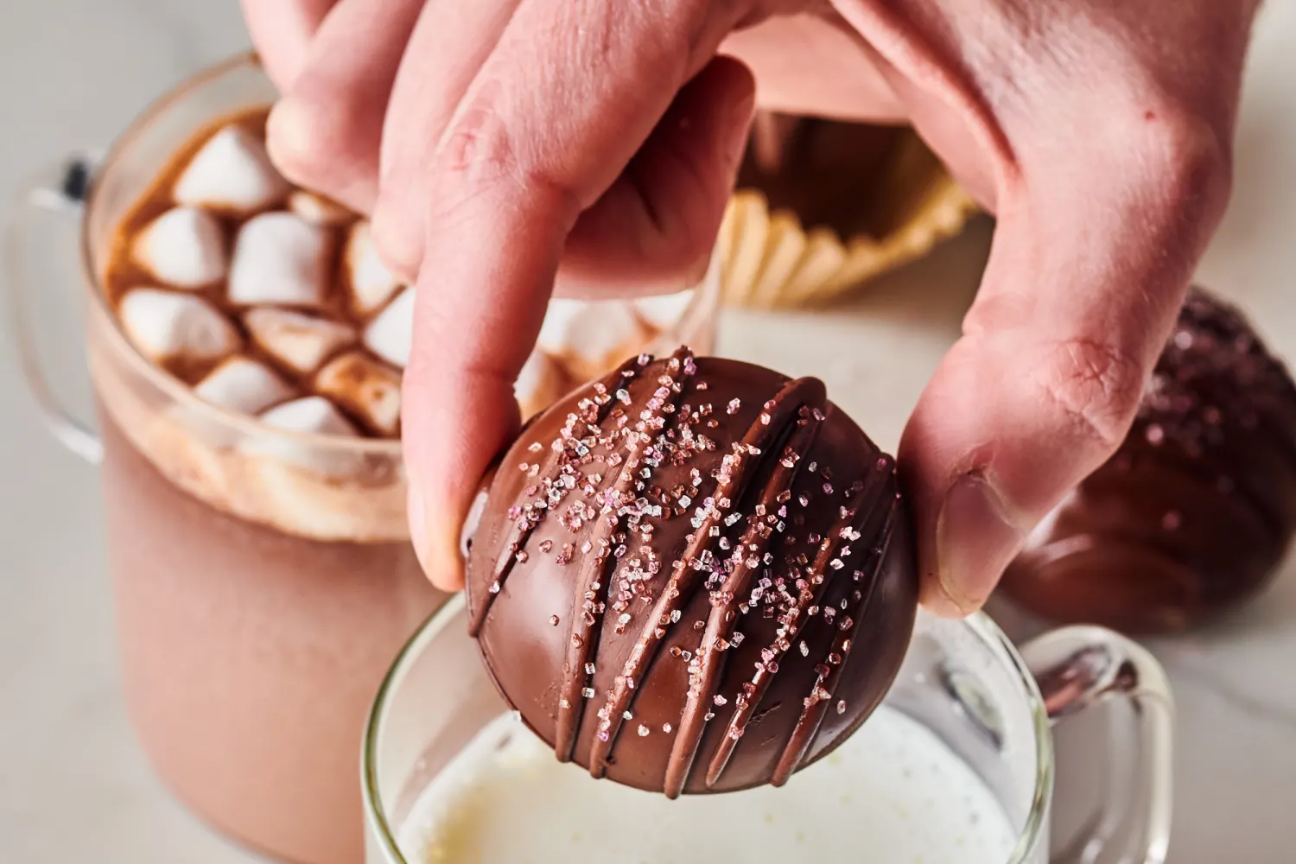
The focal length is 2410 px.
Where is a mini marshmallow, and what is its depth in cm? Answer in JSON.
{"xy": [175, 326], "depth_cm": 39.8}
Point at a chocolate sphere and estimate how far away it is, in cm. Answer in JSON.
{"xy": [694, 574], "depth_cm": 29.1}
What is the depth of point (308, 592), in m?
0.39
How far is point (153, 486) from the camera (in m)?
0.39
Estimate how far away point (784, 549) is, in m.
0.29
